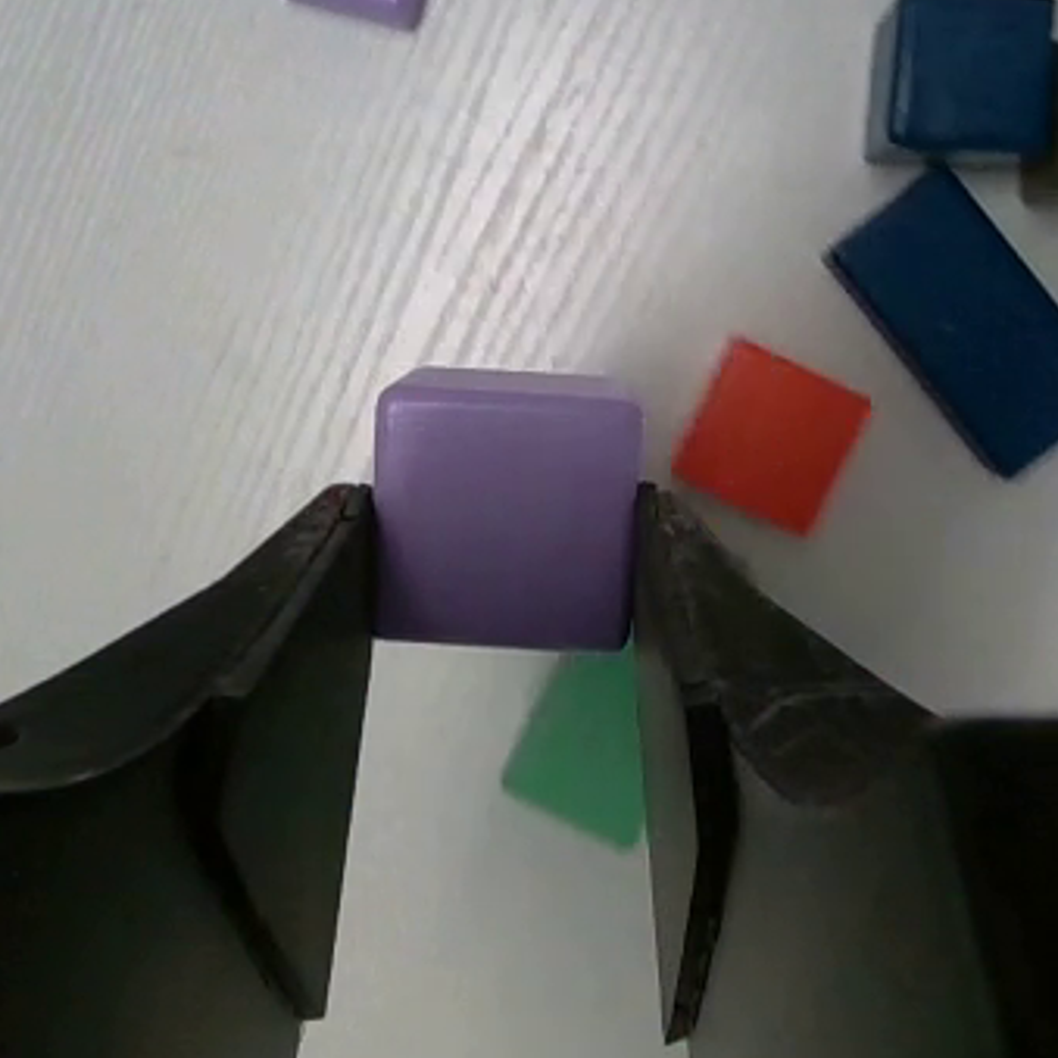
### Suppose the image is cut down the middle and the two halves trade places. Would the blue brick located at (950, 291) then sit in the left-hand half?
Yes.

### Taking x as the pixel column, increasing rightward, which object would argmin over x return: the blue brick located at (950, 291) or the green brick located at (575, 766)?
The green brick.

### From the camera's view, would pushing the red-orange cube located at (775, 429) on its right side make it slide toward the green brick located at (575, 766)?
Yes.

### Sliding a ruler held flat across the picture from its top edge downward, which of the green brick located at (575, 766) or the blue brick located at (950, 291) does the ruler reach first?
The blue brick.

